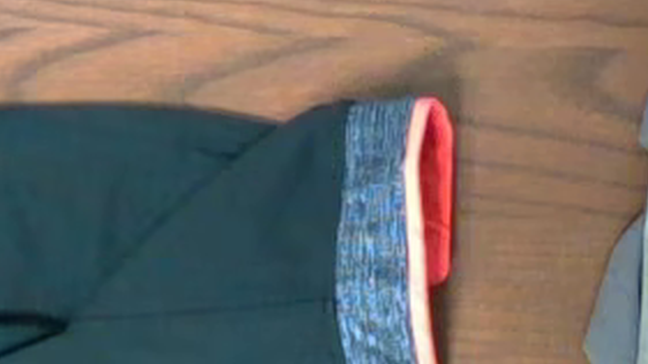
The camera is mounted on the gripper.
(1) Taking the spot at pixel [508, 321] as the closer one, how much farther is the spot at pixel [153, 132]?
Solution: Around 6.4 cm.
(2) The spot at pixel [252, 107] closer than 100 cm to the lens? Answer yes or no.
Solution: Yes.
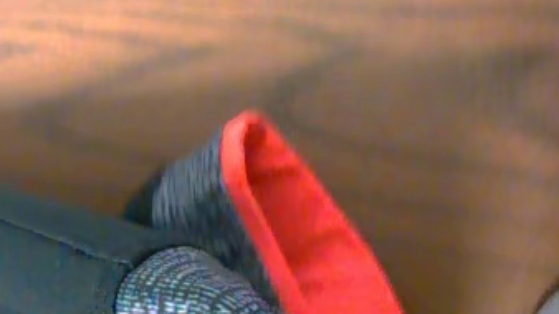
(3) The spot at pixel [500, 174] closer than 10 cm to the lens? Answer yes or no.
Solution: No.
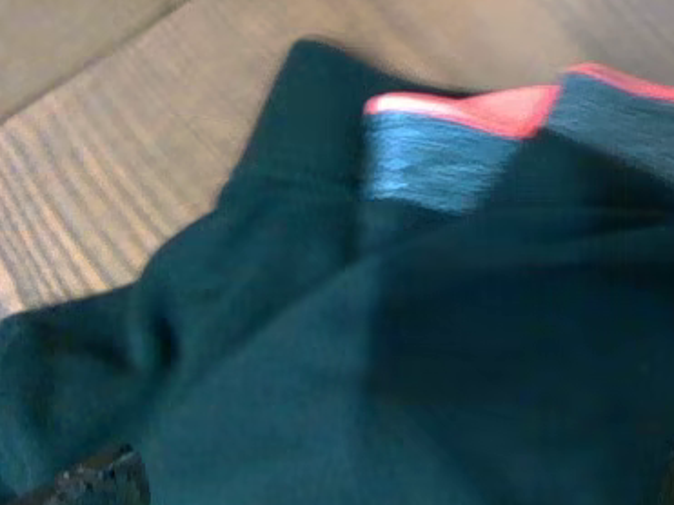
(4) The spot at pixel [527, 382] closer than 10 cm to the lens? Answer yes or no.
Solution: No.
